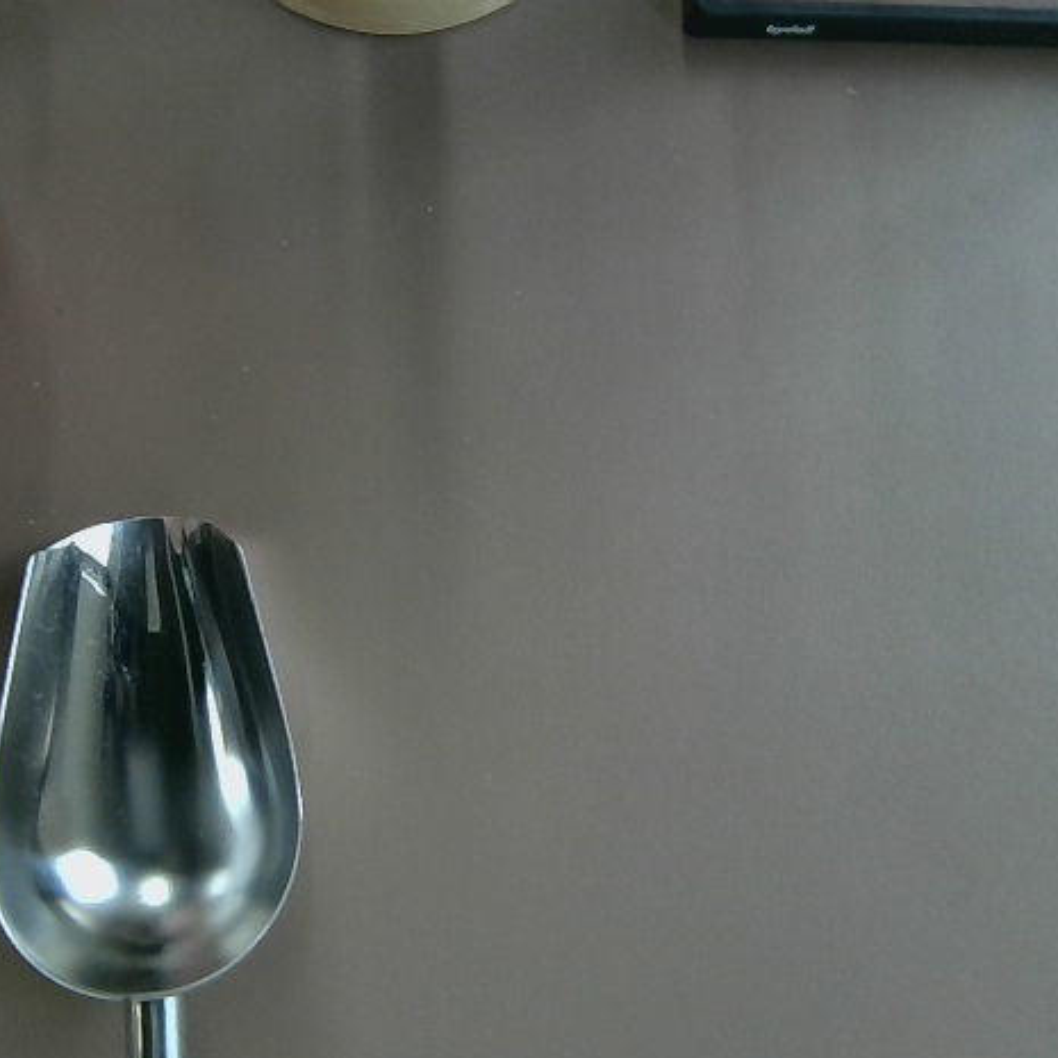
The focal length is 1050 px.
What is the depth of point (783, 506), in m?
0.351
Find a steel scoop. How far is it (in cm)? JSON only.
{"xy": [142, 808], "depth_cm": 32.8}
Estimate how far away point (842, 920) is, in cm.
34.7
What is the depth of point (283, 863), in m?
0.317
